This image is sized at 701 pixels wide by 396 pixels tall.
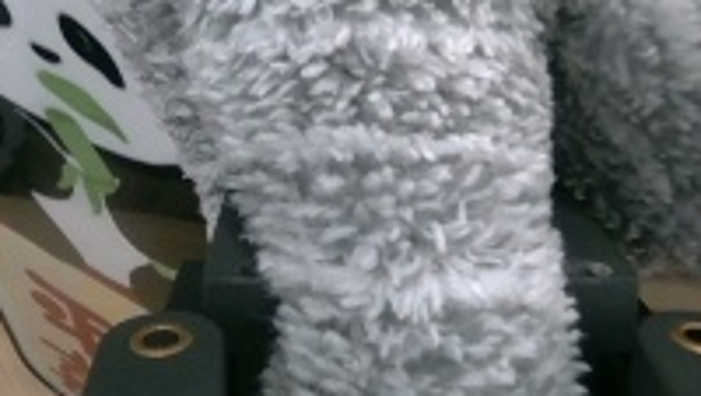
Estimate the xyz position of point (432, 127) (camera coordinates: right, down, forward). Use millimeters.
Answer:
(7, -6, 70)

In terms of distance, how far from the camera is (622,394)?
0.250 ft

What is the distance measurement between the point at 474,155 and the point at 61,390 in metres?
0.351

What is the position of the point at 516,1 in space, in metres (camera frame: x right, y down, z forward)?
(0.016, -0.019, 0.073)

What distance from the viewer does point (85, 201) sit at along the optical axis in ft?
0.699

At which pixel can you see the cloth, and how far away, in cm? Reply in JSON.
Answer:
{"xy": [373, 22], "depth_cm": 6.9}

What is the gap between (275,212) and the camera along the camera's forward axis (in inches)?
2.92

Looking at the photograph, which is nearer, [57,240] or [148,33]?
[148,33]

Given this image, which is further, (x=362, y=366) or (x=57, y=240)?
(x=57, y=240)

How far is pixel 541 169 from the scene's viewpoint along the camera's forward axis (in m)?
0.075

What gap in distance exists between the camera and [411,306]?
0.230 feet

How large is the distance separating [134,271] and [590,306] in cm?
17.8

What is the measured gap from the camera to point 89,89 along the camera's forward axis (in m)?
0.173

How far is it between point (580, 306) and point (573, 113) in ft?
0.068

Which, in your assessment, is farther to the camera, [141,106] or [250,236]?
[141,106]

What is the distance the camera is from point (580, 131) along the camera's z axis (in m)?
0.084

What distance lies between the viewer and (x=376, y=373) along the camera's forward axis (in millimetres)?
71
